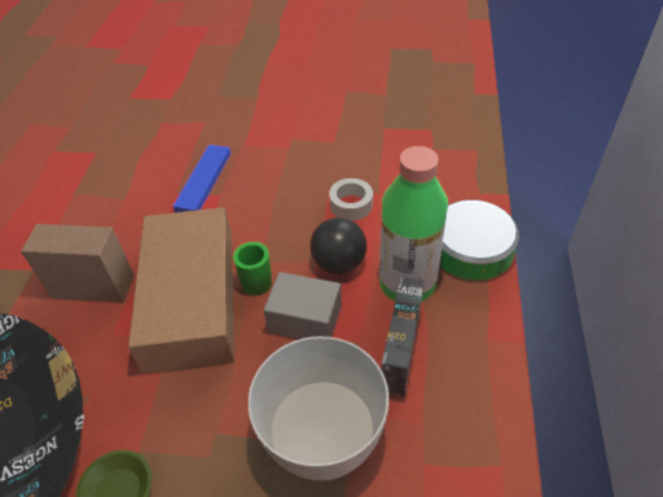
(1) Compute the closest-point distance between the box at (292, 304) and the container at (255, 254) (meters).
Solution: 0.014
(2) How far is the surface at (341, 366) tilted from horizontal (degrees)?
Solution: 78
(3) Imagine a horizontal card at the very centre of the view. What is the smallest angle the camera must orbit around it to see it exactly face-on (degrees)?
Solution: 41
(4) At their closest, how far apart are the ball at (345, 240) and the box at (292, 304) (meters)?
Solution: 0.023
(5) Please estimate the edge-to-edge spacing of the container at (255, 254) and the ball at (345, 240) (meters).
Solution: 0.041
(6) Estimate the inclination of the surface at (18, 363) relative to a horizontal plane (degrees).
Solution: 26
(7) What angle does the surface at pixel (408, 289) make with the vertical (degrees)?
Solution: 90
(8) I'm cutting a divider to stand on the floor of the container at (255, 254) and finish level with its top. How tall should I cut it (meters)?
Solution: 0.043
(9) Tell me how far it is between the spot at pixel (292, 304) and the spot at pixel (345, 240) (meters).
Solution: 0.081
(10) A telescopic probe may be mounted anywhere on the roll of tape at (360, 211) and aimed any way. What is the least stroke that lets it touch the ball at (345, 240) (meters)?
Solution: 0.034
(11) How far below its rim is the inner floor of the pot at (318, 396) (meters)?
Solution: 0.056
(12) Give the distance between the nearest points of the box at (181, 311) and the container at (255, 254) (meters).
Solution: 0.007
